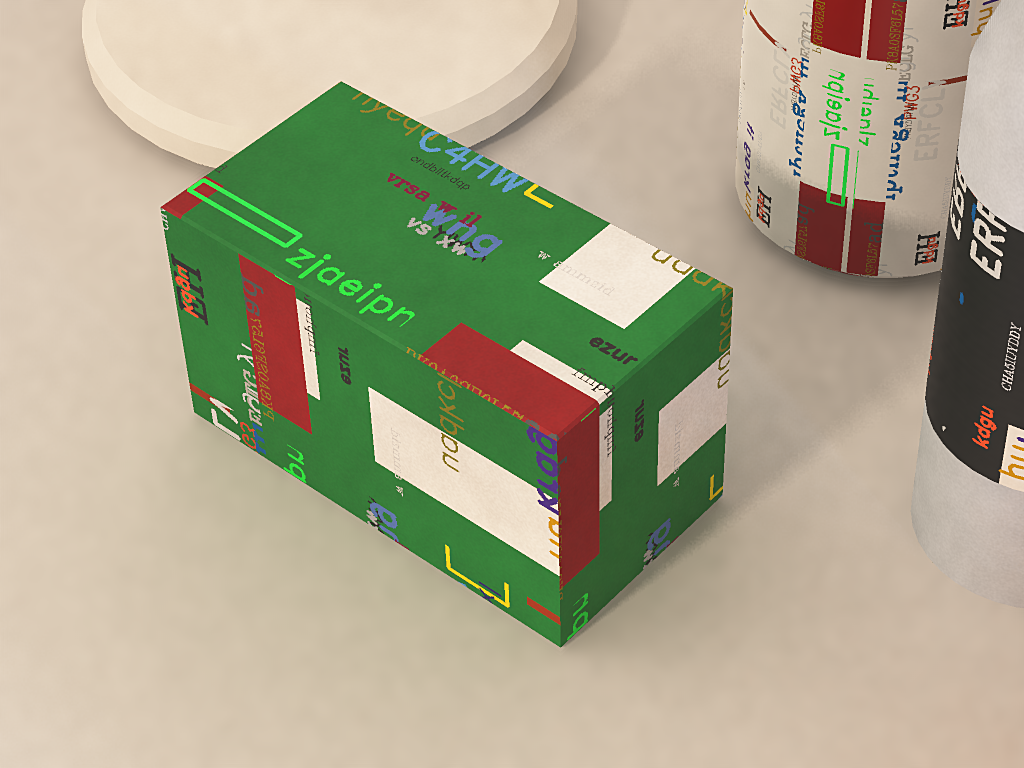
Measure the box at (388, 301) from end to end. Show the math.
Physical span: about 15.0 cm
Edge pixels: (199, 180), (708, 507)
Span in the image = sqrt((708 - 199)^2 + (507 - 180)^2) = 605 px
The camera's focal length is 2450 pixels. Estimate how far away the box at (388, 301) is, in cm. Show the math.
Depth = focal length * physical span / span in the image = 2450 * 15.0 / 605 = 60.7 cm
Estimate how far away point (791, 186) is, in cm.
66.1
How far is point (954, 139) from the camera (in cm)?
63.8
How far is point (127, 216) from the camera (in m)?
0.704
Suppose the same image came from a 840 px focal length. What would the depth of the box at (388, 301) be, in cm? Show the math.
Depth = focal length * physical span / span in the image = 840 * 15.0 / 605 = 20.8 cm
